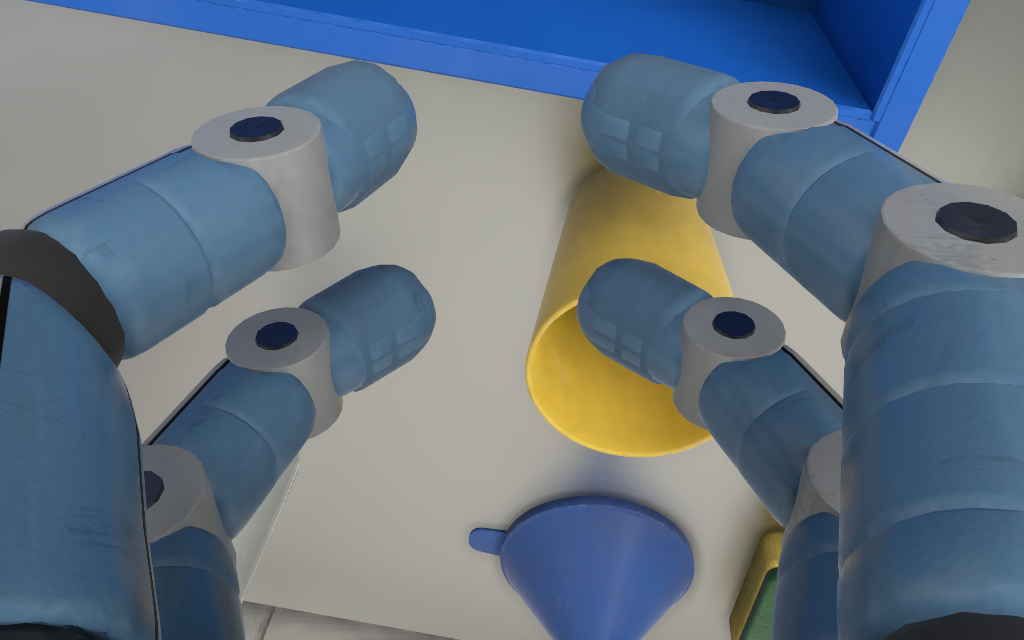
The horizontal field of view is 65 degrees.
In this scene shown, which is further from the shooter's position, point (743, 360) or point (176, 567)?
point (743, 360)

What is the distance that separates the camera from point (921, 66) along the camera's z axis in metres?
0.20

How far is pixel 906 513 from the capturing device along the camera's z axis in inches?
2.12

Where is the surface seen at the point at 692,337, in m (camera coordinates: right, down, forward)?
(0.028, 0.003, 0.125)

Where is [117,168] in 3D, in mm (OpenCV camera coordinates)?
(-173, -67, 351)

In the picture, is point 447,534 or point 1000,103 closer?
point 1000,103

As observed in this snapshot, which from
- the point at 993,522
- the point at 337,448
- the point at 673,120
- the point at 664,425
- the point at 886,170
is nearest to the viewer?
the point at 993,522

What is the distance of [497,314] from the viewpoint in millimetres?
377

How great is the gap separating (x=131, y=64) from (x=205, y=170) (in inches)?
10.67

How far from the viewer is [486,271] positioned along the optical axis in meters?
0.36

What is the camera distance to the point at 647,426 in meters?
0.29

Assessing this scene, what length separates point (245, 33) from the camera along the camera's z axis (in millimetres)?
215

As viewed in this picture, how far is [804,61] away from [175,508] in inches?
8.26

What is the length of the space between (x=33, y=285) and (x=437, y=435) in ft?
1.19

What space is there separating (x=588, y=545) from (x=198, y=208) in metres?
0.38

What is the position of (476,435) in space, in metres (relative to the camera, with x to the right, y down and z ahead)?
(-0.019, 0.062, 0.428)

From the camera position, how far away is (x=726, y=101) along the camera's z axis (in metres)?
0.10

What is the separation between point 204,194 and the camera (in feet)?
0.29

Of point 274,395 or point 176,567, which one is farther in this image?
point 274,395

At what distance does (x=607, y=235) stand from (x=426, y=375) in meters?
0.17

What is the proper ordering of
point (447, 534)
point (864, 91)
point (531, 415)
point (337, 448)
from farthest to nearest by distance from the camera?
1. point (447, 534)
2. point (337, 448)
3. point (531, 415)
4. point (864, 91)

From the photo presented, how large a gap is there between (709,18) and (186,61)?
202mm

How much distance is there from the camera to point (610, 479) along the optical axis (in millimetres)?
437
